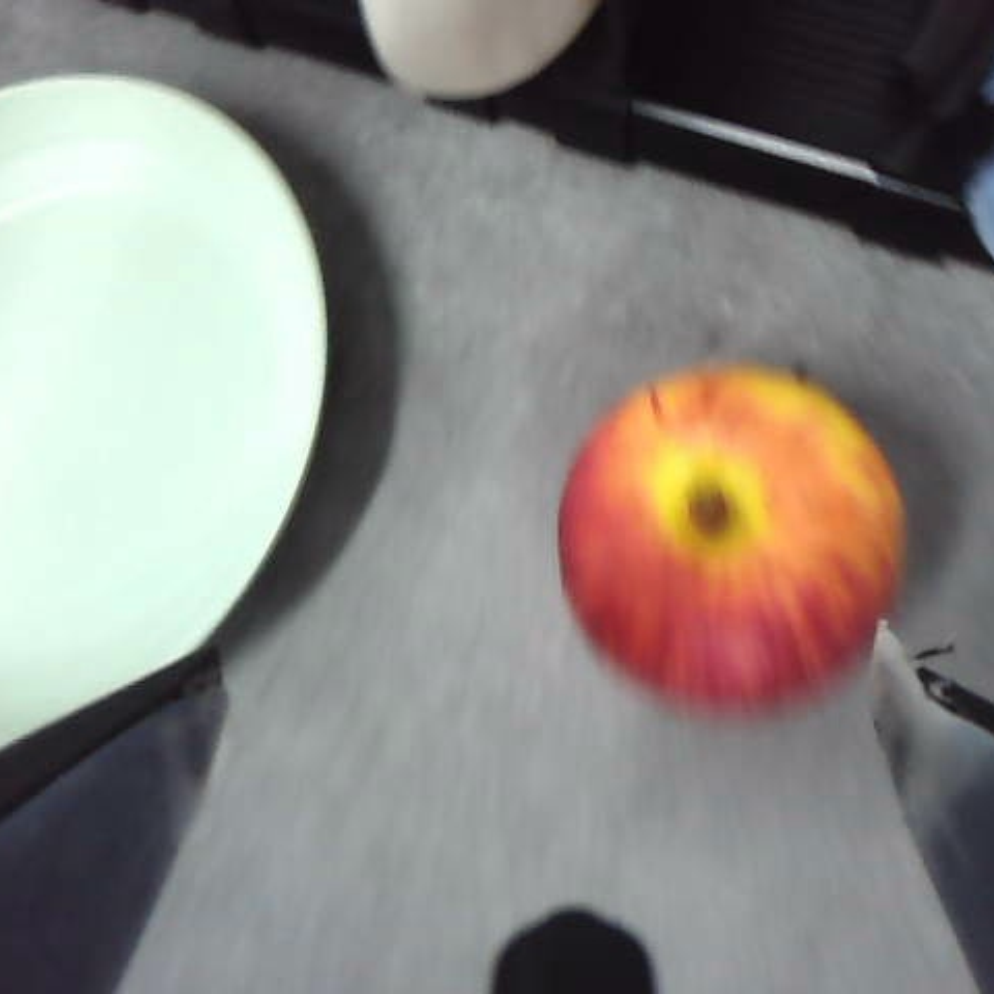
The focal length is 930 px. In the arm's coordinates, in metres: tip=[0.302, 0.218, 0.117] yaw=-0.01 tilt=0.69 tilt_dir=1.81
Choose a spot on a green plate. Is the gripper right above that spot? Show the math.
Green plate: at (67, 394)
Where the gripper would land: (638, 717)
Gap right in the image ≈ -0.173 m
Gap up in the image ≈ 0.095 m
Image right, in the arm's axes = (cos(yaw), sin(yaw)) = (cos(-0.01), sin(-0.01)) = (1.000, -0.010)
Image up, in the arm's axes = (-sin(yaw), cos(yaw)) = (0.010, 1.000)
Move = gap right · image right + gap up · image up = -0.173 · (1.000, -0.010) + 0.095 · (0.010, 1.000) = (-0.172, 0.097) m
Goal = tip + move = (0.302, 0.218) + (-0.172, 0.097) = (0.130, 0.315) m
Distance to move = √((-0.172)² + 0.097²) = 0.197 m
Lined up (within 0.02 m)? 0.197 ≥ 0.02, so no
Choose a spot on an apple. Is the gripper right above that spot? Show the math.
Apple: at (732, 533)
Where the gripper would land: (638, 717)
Gap right in the image ≈ 0.026 m
Gap up in the image ≈ 0.032 m
Image right, in the arm's axes = (cos(yaw), sin(yaw)) = (cos(-0.01), sin(-0.01)) = (1.000, -0.010)
Image up, in the arm's axes = (-sin(yaw), cos(yaw)) = (0.010, 1.000)
Move = gap right · image right + gap up · image up = 0.026 · (1.000, -0.010) + 0.032 · (0.010, 1.000) = (0.026, 0.032) m
Goal = tip + move = (0.302, 0.218) + (0.026, 0.032) = (0.328, 0.250) m
Distance to move = √(0.026² + 0.032²) = 0.041 m
Lined up (within 0.02 m)? 0.041 ≥ 0.02, so no
